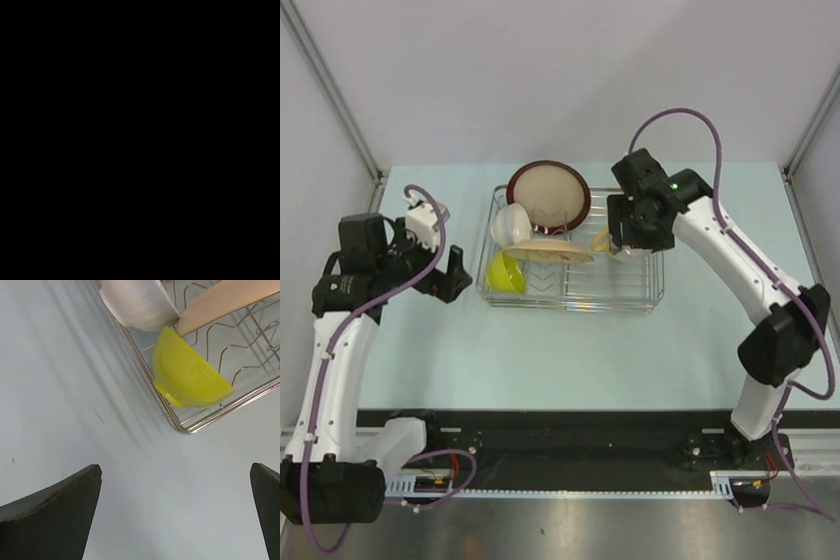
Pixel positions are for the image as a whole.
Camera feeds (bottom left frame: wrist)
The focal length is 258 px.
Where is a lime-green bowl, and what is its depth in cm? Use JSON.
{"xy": [189, 375], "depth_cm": 26.6}
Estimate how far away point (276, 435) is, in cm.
38.3
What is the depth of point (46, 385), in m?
0.379
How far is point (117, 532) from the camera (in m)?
0.363
